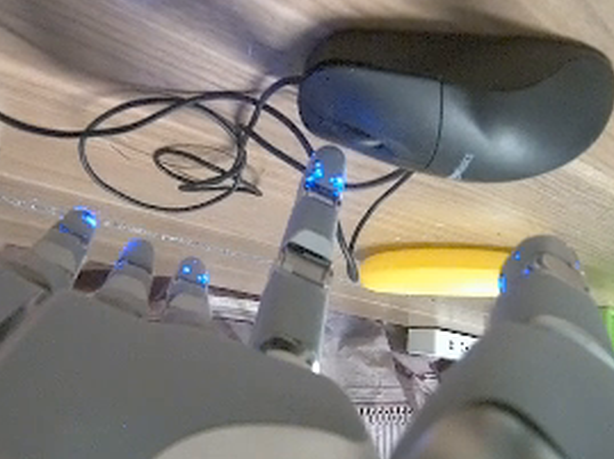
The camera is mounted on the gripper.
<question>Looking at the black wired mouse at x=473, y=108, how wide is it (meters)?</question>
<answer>0.045 meters</answer>
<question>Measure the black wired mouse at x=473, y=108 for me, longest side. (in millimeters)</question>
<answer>100 millimeters</answer>
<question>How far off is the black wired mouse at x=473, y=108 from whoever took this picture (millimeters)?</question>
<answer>155 millimeters</answer>
